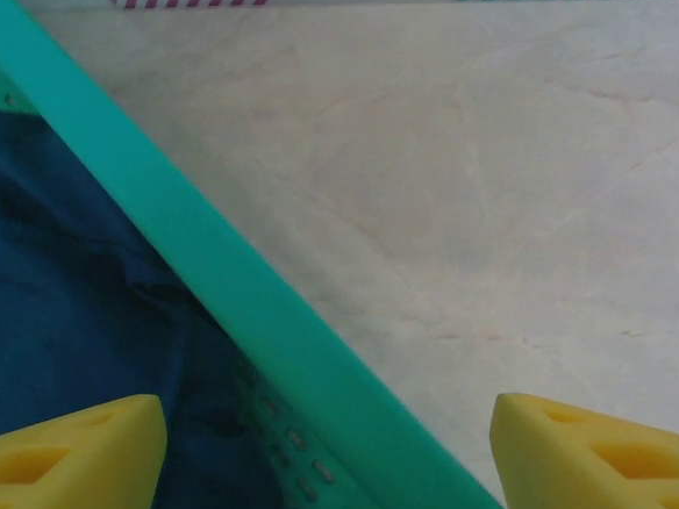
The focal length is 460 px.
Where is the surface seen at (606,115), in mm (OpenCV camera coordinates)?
(102, -53, 175)

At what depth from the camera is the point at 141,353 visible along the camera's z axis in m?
0.134

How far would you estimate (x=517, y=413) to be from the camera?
8.4 centimetres

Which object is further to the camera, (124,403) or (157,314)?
(157,314)

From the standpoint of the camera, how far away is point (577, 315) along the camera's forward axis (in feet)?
0.537

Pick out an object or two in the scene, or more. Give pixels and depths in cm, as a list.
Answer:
- navy garment (63, 315): 13.5 cm
- teal basket (226, 280): 7.9 cm

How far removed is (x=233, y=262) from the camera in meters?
0.079

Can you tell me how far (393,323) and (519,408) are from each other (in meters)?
0.093

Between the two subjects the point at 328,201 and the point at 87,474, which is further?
the point at 328,201

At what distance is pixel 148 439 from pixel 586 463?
0.074 meters

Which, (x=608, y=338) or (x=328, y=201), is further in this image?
(x=328, y=201)

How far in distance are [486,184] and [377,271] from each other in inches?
2.14

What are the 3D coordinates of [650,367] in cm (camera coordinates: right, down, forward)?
(10.4, 3.8, 15.6)

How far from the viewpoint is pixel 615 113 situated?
0.174 meters

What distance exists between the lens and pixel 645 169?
0.169 m

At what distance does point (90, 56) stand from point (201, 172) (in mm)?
101

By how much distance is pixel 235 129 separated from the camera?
0.206m

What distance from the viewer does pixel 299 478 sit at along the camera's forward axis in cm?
16.4
